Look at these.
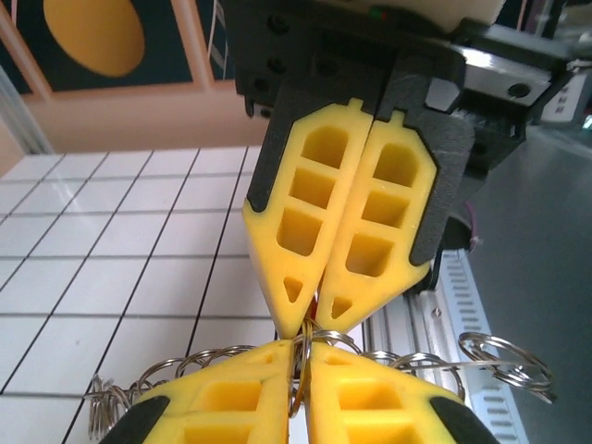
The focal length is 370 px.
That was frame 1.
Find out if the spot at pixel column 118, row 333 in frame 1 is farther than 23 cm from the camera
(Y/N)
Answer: Y.
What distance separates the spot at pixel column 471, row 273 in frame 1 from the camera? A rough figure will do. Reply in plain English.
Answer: Estimated at 46 cm.
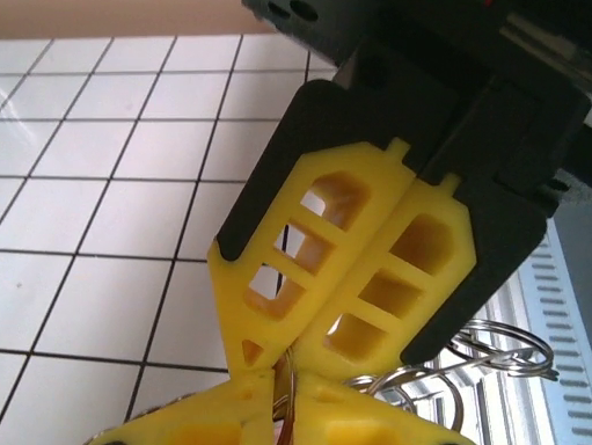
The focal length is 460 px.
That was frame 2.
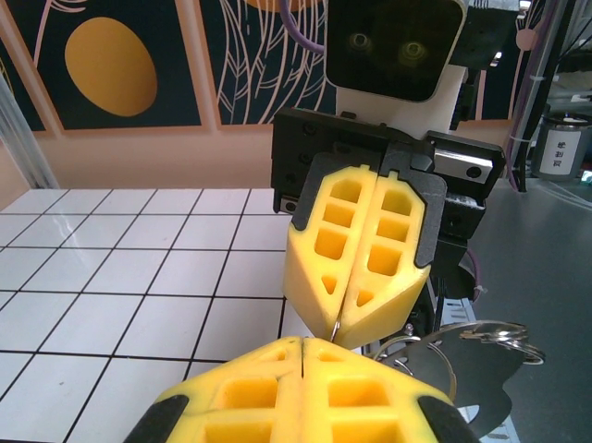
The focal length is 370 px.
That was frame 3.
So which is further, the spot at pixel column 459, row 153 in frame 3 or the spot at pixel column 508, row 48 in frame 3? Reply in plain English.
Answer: The spot at pixel column 508, row 48 in frame 3 is more distant.
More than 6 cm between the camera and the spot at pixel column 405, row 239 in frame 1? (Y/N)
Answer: Y.
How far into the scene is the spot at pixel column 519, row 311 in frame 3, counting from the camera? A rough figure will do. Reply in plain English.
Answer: 46 cm or so.
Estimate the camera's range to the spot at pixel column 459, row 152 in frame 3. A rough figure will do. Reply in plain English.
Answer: 16 cm.
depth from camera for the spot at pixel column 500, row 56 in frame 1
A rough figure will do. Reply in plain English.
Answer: 11 cm, roughly.
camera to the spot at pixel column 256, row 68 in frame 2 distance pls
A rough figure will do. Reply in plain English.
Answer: 60 cm or so.
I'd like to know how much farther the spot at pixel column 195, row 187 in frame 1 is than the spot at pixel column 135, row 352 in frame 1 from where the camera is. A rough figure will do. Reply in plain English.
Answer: It's 23 cm deeper.
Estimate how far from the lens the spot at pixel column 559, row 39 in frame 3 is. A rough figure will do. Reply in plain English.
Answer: Approximately 56 cm.
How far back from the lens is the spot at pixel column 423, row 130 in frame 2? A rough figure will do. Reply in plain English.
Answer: It's roughly 8 cm from the lens.
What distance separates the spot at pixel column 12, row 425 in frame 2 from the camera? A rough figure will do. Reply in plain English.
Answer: Roughly 33 cm.
